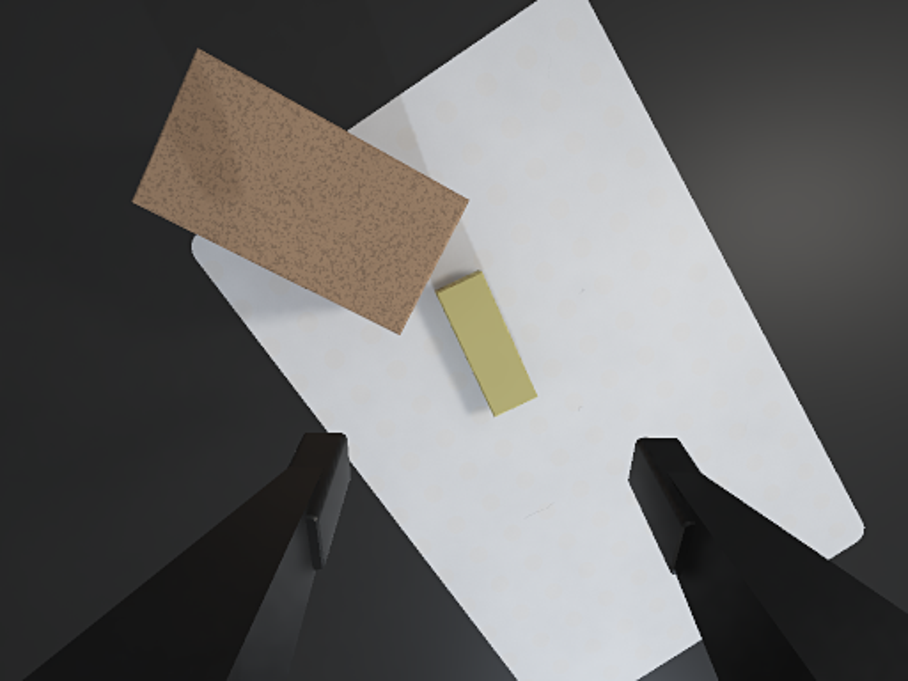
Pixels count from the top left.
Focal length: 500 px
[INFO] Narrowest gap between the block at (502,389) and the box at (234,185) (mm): 11
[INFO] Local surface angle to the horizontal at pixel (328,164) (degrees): 0
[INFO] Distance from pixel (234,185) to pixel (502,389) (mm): 167
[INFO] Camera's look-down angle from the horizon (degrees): 79
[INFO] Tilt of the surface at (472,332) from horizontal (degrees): 0
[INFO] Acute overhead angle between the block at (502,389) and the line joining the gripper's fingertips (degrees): 64
